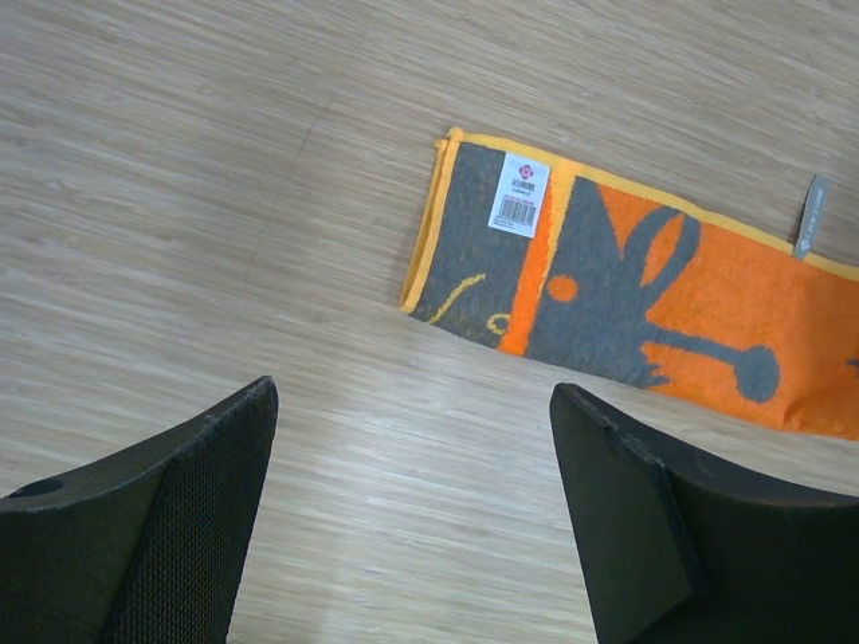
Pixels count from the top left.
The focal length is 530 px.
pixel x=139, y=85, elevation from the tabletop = 0 cm
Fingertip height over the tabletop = 18 cm
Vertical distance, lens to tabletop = 33 cm
